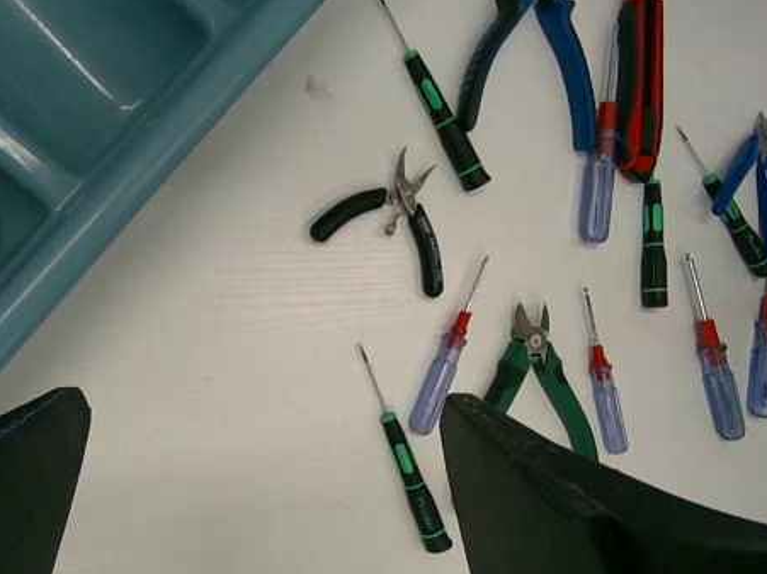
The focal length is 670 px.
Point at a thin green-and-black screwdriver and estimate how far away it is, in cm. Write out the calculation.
Position in the image: (422, 505)
Endpoints: (359, 351), (440, 551)
Apparent span = sqrt((440 - 359)**2 + (551 - 351)**2) = 216 px
Actual span ~ 14.1 cm
Distance = focal length * actual span / apparent span = 670 * 14.1 / 216 = 43.7 cm
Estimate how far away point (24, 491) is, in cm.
11.6
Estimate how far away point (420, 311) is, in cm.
43.6
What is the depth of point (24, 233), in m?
0.32
